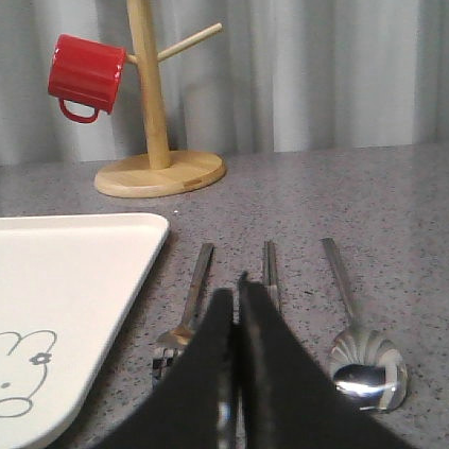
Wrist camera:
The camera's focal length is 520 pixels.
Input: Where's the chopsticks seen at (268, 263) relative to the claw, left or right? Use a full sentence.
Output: Horizontally, the chopsticks seen at (268, 263) is offset from the gripper to the right.
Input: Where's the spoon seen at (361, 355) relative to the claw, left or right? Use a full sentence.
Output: Horizontally, the spoon seen at (361, 355) is offset from the gripper to the right.
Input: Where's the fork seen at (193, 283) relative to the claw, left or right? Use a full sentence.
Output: Horizontally, the fork seen at (193, 283) is offset from the gripper to the left.
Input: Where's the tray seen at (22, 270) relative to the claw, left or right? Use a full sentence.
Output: Horizontally, the tray seen at (22, 270) is offset from the gripper to the left.
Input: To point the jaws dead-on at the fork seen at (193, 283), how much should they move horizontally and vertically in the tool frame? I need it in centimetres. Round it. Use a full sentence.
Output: The in-plane displacement from the gripper axis to the fork seen at (193, 283) amounts to 3 centimetres to the left and 12 centimetres down.
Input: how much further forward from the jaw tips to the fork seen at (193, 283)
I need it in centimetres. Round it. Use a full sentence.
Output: To be level with the fork seen at (193, 283), the gripper must still advance 21 centimetres.
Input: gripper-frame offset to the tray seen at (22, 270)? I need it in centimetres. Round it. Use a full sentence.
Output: In the end effector's own frame, reaching the tray seen at (22, 270) takes a move of 16 centimetres to the left, 13 centimetres down and 25 centimetres forward.
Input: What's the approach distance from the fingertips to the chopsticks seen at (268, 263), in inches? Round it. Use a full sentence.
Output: Looking down the gripper's axis, the fingertips are behind the chopsticks seen at (268, 263) by 9 inches.
